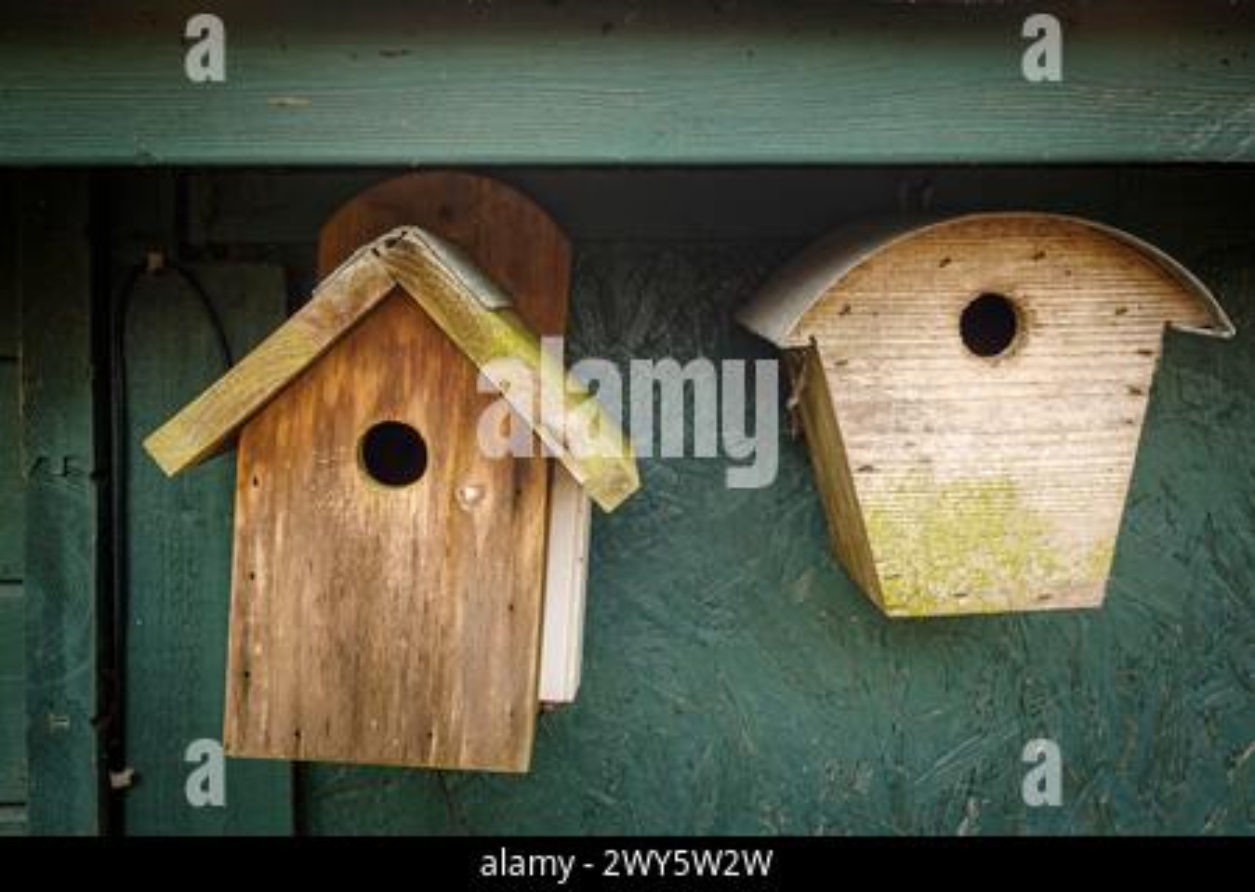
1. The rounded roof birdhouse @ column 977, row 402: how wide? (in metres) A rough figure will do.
roughly 0.21 m
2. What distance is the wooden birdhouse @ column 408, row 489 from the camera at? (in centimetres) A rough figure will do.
Looks like 69 cm.
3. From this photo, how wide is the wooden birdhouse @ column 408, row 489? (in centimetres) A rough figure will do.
Probably around 22 cm.
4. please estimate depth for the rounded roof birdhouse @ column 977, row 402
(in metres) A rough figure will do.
About 0.73 m.
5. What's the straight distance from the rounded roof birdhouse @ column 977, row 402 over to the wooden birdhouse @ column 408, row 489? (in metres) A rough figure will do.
Around 0.28 m, point to point.
